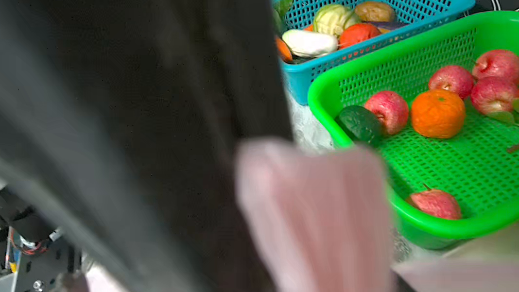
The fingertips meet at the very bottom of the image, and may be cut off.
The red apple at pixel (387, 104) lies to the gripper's right.
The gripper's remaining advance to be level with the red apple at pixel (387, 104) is 352 mm.
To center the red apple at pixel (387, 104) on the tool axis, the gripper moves 225 mm to the right and 122 mm down.
